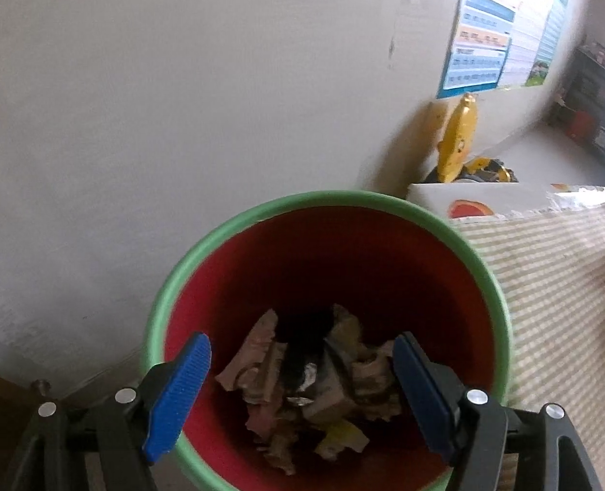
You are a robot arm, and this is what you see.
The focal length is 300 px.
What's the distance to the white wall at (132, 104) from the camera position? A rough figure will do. 0.24 metres
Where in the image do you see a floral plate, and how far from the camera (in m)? I don't see a floral plate.
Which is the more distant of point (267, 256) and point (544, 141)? point (544, 141)
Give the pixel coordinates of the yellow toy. (459, 138)
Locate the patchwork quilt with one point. I can't tell, because I don't see any patchwork quilt.
